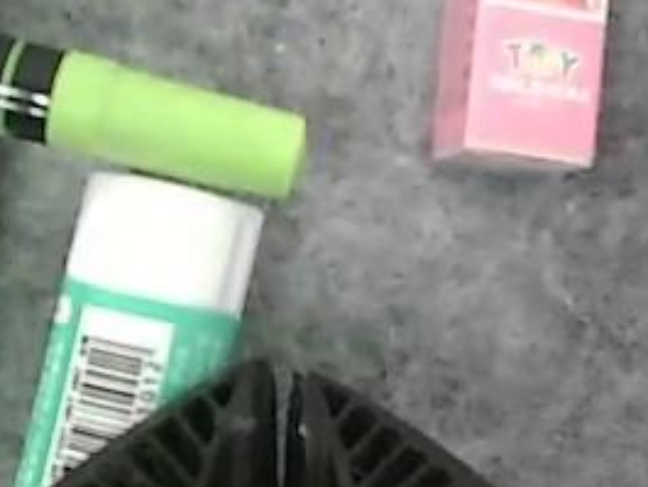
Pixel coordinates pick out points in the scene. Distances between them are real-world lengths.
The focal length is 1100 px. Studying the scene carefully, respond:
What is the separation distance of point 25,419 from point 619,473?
75 mm

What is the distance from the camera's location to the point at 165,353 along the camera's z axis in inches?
4.70

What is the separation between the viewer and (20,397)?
0.132 metres

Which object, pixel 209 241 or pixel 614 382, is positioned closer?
pixel 209 241

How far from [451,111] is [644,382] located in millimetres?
45

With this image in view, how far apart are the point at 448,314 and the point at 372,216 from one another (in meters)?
0.016

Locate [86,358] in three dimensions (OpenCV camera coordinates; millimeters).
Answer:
(-25, 12, 119)

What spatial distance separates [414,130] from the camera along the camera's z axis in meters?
0.140

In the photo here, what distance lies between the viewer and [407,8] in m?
0.141

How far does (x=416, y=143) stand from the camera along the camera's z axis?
140mm

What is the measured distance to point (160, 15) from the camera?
0.136 metres

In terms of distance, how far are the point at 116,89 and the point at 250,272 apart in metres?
0.027

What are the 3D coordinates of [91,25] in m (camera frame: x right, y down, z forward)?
(-0.028, -0.026, 0.135)

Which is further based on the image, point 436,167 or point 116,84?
point 436,167

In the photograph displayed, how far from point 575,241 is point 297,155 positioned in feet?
0.153

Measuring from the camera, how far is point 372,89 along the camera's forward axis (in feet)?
0.459

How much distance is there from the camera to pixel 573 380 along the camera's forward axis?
0.142m

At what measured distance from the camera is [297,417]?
12.1cm

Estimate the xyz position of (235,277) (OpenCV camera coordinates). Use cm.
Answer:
(-1.0, 0.4, 12.3)

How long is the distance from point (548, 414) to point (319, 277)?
0.114ft

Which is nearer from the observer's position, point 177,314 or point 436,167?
point 177,314
